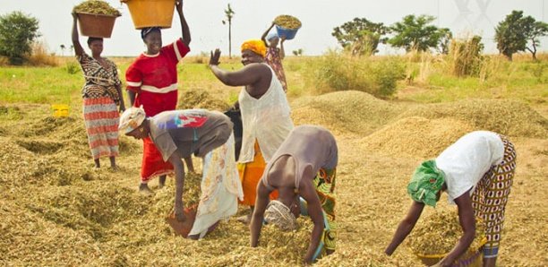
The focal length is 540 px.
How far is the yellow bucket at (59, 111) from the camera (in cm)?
833.6
